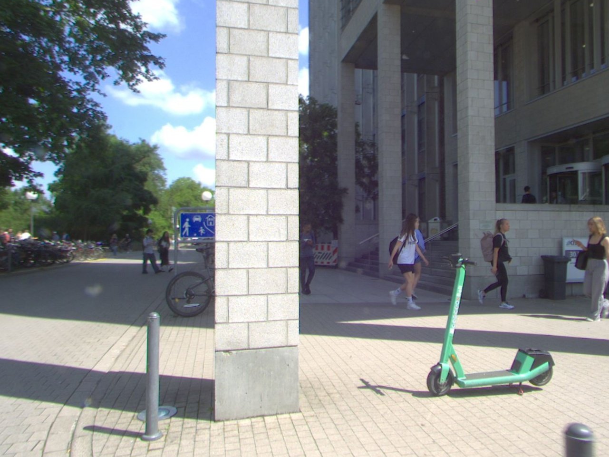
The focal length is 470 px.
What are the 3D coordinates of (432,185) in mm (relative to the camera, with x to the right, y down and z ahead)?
(6883, -2220, 24615)

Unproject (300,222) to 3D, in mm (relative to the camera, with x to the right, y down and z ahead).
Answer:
(-31, -43, 3700)

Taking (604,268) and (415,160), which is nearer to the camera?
(604,268)

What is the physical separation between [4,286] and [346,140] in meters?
13.7

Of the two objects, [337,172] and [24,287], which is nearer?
[24,287]

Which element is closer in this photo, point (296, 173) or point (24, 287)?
point (296, 173)

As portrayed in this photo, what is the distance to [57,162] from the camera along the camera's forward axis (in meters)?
21.1

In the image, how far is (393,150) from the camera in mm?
15438

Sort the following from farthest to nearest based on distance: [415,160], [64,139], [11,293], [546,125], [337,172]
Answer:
[415,160] → [337,172] → [64,139] → [546,125] → [11,293]

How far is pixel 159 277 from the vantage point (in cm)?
1667

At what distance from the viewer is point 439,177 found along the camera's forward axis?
24.5 metres

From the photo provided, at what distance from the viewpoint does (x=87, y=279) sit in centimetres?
1509

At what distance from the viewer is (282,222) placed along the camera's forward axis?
370 cm

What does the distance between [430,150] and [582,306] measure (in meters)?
16.4

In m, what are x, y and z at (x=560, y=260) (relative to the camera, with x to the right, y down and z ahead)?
(5.53, 0.67, 9.83)

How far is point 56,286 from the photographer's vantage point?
12.7m

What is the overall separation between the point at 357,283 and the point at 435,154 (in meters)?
13.0

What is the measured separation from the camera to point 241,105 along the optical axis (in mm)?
3611

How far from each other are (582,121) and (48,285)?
52.6 ft

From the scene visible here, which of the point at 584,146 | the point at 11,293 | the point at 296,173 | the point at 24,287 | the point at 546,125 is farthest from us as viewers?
the point at 584,146

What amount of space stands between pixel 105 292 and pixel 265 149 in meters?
9.39

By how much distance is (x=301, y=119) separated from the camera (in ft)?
12.4

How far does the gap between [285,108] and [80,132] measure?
2049 centimetres
